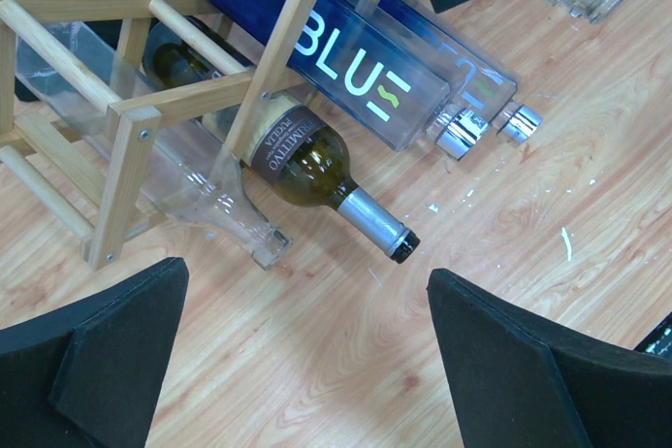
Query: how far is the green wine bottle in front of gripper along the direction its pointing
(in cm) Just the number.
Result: 17.1
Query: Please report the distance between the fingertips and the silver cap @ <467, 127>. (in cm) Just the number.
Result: 18.8
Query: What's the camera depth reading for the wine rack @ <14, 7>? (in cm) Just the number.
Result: 22.4
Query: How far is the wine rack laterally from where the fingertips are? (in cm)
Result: left: 16.1
